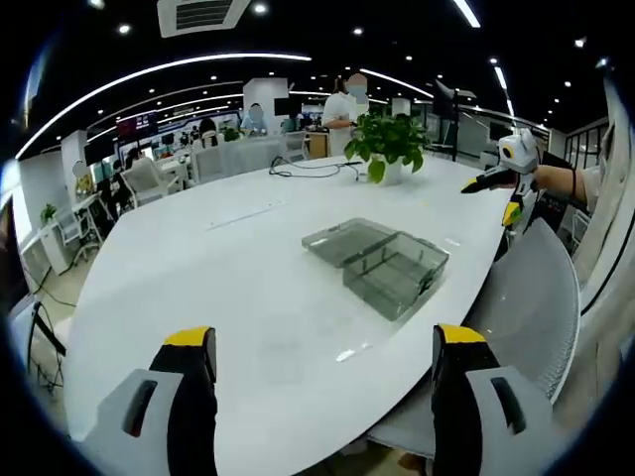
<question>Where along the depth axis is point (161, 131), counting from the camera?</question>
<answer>428.0 cm</answer>
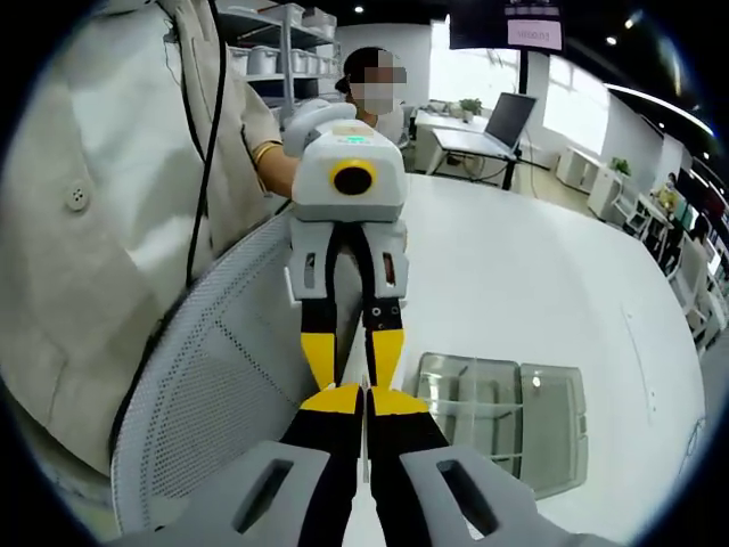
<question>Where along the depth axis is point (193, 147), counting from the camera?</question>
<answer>14.1 cm</answer>
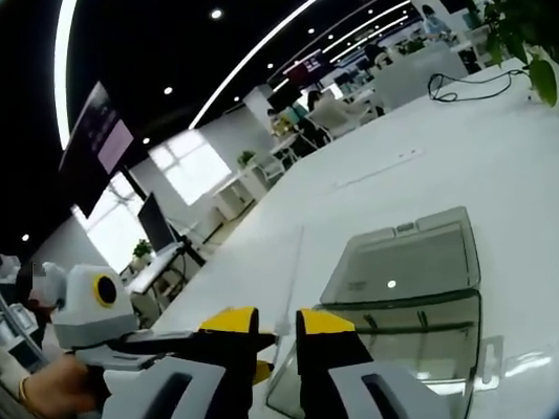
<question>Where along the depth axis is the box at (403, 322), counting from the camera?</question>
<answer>15.8 cm</answer>
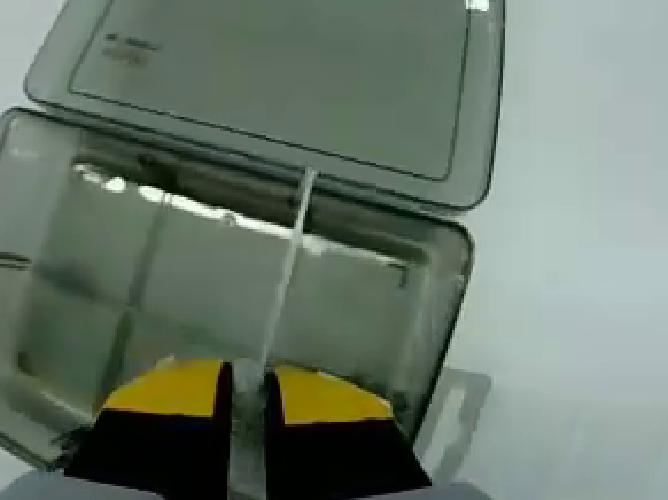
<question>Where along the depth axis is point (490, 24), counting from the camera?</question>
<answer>15.1 cm</answer>
